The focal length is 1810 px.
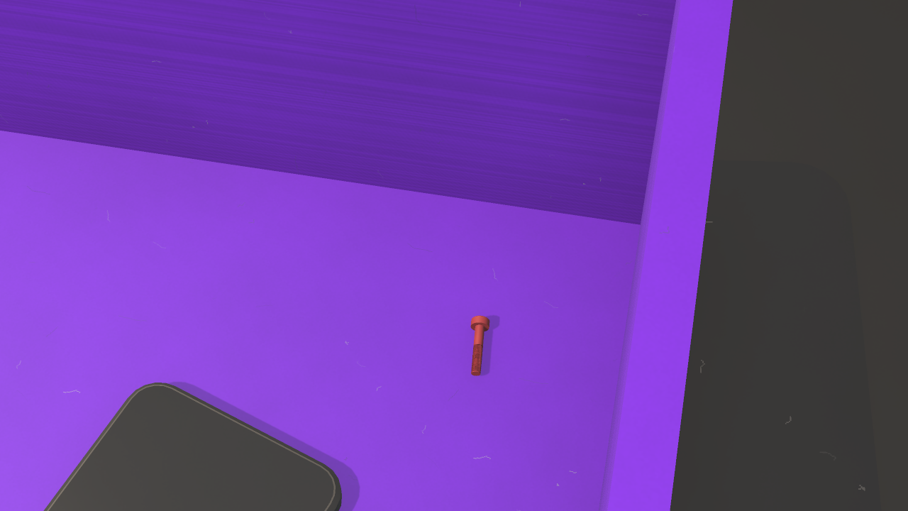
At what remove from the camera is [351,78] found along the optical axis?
539mm

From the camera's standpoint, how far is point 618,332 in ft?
1.824

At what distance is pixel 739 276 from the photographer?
22.45 inches

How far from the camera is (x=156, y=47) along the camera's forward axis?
54.3 cm

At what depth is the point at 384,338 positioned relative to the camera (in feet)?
1.820

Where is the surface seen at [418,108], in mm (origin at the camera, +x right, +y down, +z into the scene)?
(-11, -44, 546)

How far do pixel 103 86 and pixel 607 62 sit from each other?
0.163 metres

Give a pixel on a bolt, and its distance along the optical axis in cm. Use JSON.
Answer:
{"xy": [479, 330], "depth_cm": 55.1}

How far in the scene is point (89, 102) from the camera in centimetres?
57.4

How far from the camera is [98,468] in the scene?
52.2cm

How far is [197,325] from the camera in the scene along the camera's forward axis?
55.7 centimetres

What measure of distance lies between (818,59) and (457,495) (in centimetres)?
20.6

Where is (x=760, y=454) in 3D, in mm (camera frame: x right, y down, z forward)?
(91, 59, 537)

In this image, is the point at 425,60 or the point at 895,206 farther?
the point at 895,206

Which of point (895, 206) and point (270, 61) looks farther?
point (895, 206)

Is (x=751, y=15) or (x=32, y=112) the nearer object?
(x=32, y=112)

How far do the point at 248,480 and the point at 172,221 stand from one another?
3.95 inches

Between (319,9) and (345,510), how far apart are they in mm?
144
